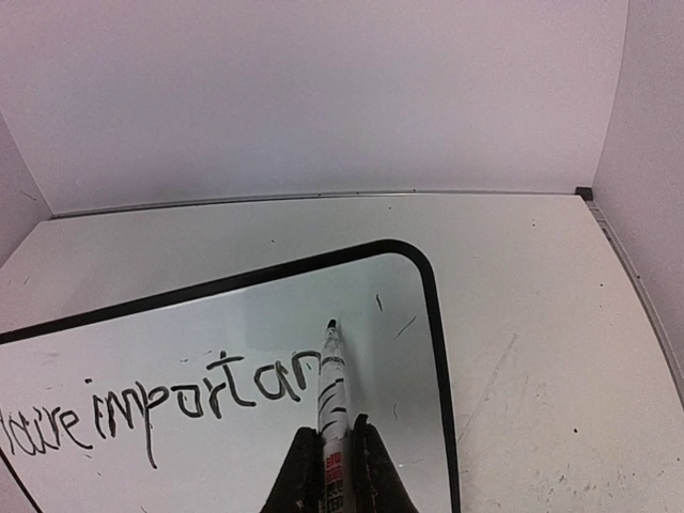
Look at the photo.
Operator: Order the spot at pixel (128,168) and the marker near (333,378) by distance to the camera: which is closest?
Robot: The marker near (333,378)
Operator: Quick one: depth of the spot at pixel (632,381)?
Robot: ~26.8cm
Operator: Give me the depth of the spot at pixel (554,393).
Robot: ~28.3cm
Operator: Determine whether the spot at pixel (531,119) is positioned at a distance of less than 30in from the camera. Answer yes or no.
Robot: Yes
